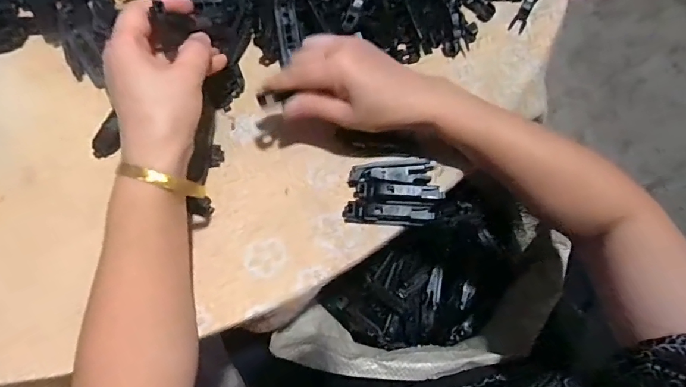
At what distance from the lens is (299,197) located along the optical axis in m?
0.393

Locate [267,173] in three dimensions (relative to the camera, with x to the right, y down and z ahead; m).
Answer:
(-0.066, -0.017, 0.402)

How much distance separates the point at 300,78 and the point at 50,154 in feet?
0.806

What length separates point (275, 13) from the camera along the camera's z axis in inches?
16.32

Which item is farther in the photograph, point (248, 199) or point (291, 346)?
point (291, 346)

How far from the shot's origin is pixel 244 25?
1.369ft

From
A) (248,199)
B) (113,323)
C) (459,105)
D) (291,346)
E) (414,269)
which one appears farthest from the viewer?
(414,269)

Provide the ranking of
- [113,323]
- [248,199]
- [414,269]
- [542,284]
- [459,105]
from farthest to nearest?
[414,269]
[542,284]
[248,199]
[459,105]
[113,323]

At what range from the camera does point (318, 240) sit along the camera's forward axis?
15.04 inches

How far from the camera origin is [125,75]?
0.300 metres

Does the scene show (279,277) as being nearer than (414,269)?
Yes

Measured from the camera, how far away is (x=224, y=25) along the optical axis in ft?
1.365

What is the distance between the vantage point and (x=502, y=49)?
0.423 m

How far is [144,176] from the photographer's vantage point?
0.990ft

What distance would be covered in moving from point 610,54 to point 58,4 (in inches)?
55.32

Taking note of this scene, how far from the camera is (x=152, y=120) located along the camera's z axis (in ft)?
0.989

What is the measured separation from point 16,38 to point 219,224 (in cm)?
26.6

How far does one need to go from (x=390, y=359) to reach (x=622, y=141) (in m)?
1.441

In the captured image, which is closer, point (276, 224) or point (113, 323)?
point (113, 323)

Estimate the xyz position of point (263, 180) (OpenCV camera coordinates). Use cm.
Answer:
(-6.9, -1.1, 40.1)

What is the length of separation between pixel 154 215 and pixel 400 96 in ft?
0.629

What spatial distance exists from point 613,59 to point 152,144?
1440 mm

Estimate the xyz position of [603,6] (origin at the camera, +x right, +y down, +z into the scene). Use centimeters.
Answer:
(78.0, -55.8, 126.9)
